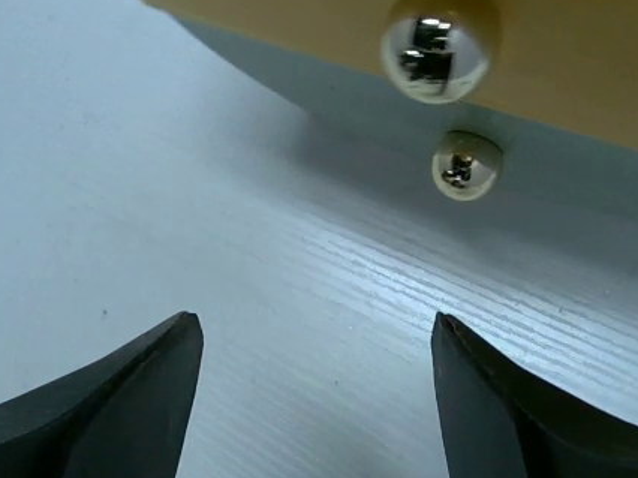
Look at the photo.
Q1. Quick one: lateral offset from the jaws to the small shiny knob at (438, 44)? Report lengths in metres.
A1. It's 0.024 metres right.

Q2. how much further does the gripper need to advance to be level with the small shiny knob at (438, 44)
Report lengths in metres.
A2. About 0.014 metres, forward only.

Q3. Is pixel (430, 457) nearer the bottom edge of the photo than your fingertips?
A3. Yes.

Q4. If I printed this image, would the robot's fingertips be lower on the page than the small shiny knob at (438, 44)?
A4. Yes.

